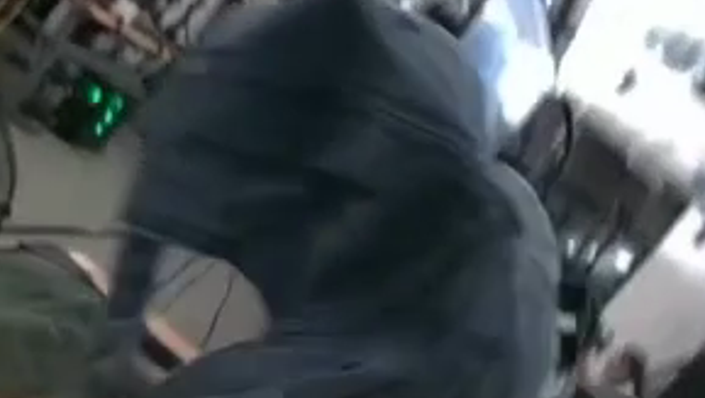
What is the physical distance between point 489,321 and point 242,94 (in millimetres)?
111

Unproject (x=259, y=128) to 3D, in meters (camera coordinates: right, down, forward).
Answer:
(-0.031, -0.023, 0.265)

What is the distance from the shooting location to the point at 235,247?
0.264 m

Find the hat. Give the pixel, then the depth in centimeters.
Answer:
[342, 247], 25.1 centimeters

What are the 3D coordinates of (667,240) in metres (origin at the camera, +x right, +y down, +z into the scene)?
(1.705, 0.229, 4.284)

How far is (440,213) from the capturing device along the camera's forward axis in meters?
0.243

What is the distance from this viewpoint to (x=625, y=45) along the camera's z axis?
4103 mm

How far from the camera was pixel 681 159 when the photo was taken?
4212 millimetres

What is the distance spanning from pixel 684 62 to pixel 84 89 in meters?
3.638

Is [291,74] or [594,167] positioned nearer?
[291,74]

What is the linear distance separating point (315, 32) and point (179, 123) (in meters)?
0.056

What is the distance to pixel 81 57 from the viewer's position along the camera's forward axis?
16.888 feet

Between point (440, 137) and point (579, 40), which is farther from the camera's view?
point (579, 40)

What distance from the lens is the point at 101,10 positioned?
198.43 inches

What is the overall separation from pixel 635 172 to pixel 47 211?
3.030m

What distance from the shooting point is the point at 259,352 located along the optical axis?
233mm

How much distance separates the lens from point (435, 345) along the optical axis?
0.746 feet

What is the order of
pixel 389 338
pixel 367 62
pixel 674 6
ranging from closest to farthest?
1. pixel 389 338
2. pixel 367 62
3. pixel 674 6
